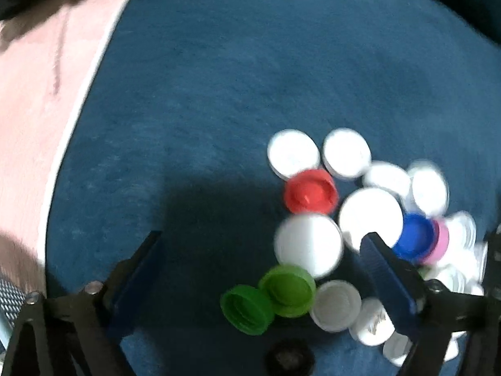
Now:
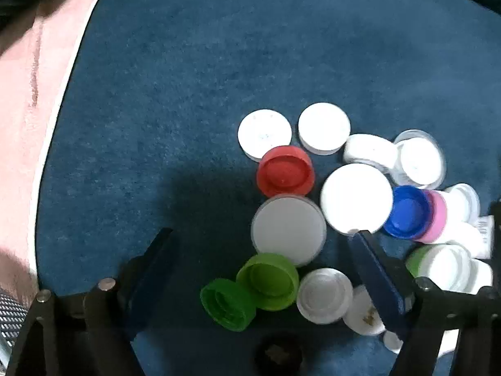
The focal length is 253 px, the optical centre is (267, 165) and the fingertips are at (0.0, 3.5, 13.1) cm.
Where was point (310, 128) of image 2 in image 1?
[333, 152]
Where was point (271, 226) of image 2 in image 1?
[294, 240]
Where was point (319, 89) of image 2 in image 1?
[343, 116]
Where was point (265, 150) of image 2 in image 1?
[293, 169]
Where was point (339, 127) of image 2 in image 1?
[360, 154]
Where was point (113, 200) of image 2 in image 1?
[137, 200]
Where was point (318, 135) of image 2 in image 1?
[341, 159]
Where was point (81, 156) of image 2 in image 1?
[104, 152]
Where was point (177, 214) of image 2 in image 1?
[202, 220]
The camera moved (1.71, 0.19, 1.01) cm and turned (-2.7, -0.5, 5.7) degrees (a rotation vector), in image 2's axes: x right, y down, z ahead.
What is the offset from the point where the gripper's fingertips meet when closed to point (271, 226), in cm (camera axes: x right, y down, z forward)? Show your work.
Same point in image 1: (294, 240)
Lens distortion: small
Corrected for the turn = (294, 240) rotated by (2.7, 0.5, -5.7) degrees = (303, 224)
Shift in x = 303 - 271 = 32 px
Pixels from centre = 303 - 267 = 36 px
Depth = (focal length · move right - pixels from centre · move ahead) / shift = (253 · 1.71 - 36 · 1.01) / 32 = (432.63 - 36.36) / 32 = 396.27 / 32 = 12.4 cm
Right of the camera = (x - centre x) · depth / focal length = (271 - 267) · 12.4 / 253 = 0.2 cm
Down from the camera = (y - centre y) · depth / focal length = (226 - 165) · 12.4 / 253 = 3.0 cm
From the fingertips = (right, down, depth) - fingertips = (0.2, 3.0, 12.4) - (0.0, 3.5, 13.1) = (0.2, -0.5, -0.7) cm
Between the fingers? yes
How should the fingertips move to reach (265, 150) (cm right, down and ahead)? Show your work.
Same point in image 1: (293, 169)
Lens distortion: small
Corrected for the turn = (293, 169) rotated by (2.7, 0.5, -5.7) degrees = (295, 154)
Shift in x = 295 - 265 = 30 px
Pixels from centre = 295 - 267 = 28 px
Depth = (focal length · move right - pixels from centre · move ahead) / shift = (253 · 1.71 - 28 · 1.01) / 30 = (432.63 - 28.28) / 30 = 404.35 / 30 = 13.5 cm
Right of the camera = (x - centre x) · depth / focal length = (265 - 267) · 13.5 / 253 = -0.1 cm
Down from the camera = (y - centre y) · depth / focal length = (150 - 165) · 13.5 / 253 = -0.8 cm
From the fingertips = (right, down, depth) - fingertips = (-0.1, -0.8, 13.5) - (0.0, 3.5, 13.1) = (-0.1, -4.3, 0.4) cm
Between the fingers? no
